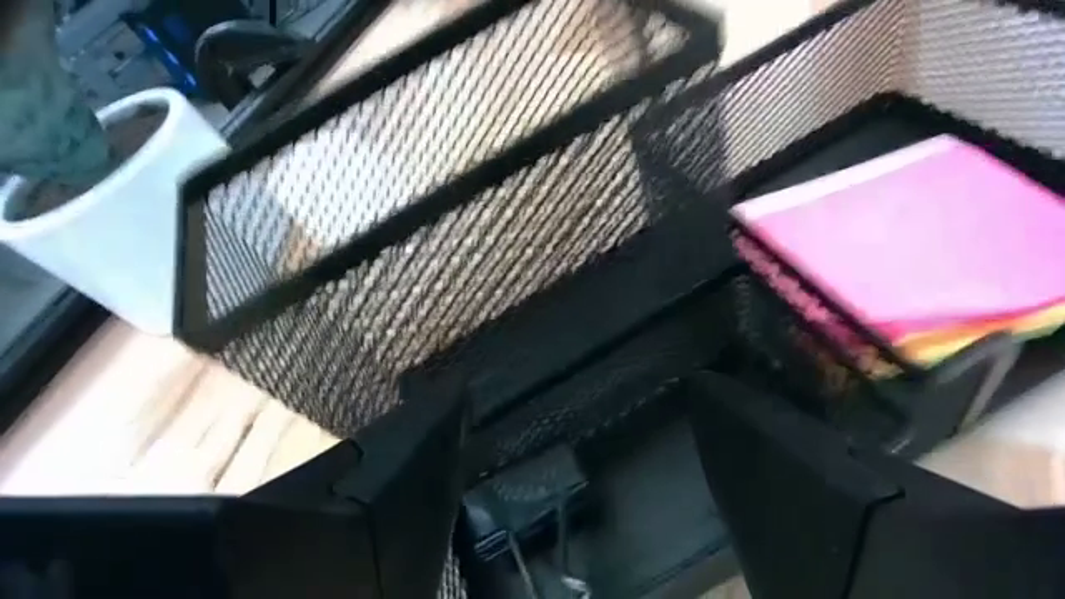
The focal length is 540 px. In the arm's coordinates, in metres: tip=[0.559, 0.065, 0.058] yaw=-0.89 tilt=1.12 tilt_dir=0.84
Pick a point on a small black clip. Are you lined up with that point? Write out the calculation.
Small black clip: pixel (516, 516)
Going straight down, the gripper lands at: (627, 490)
Gap right in the image ≈ -0.029 m
Gap up in the image ≈ -0.005 m
Image right, in the arm's axes = (cos(yaw), sin(yaw)) = (cos(-0.89), sin(-0.89)) = (0.629, -0.777)
Image up, in the arm's axes = (-sin(yaw), cos(yaw)) = (0.777, 0.629)
Move = gap right · image right + gap up · image up = -0.029 · (0.629, -0.777) + (-0.005) · (0.777, 0.629) = (-0.022, 0.019) m
Goal = tip + move = (0.559, 0.065) + (-0.022, 0.019) = (0.537, 0.084) m
Distance to move = √((-0.022)² + 0.019²) = 0.029 m
Lined up (within 0.02 m)? 0.029 ≥ 0.02, so no
